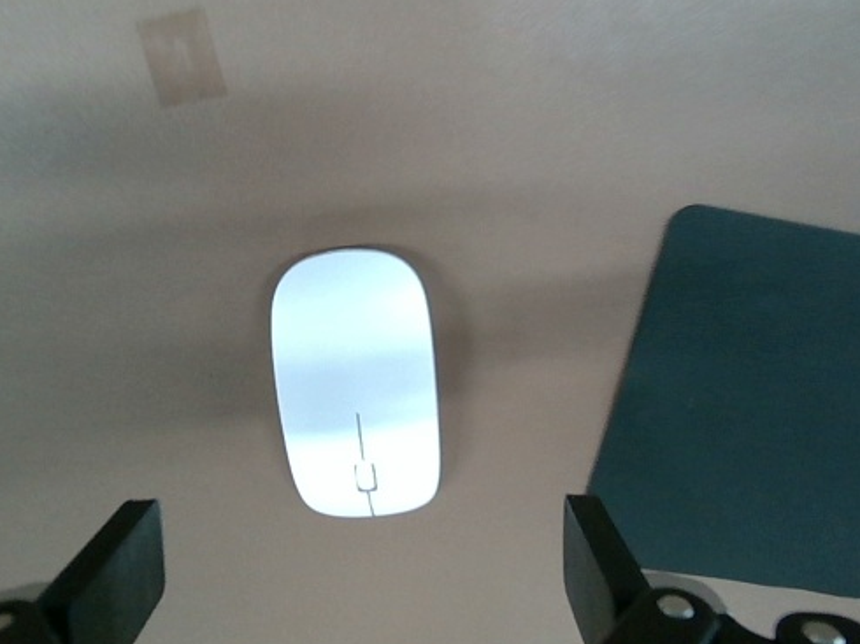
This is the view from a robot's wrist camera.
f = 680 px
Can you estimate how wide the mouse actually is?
Approximately 5.9 centimetres.
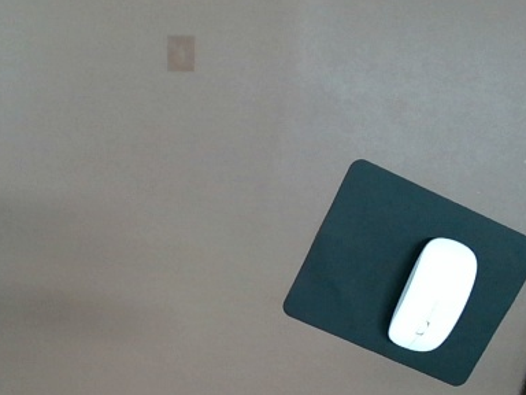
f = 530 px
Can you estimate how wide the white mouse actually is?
Approximately 6.2 centimetres.
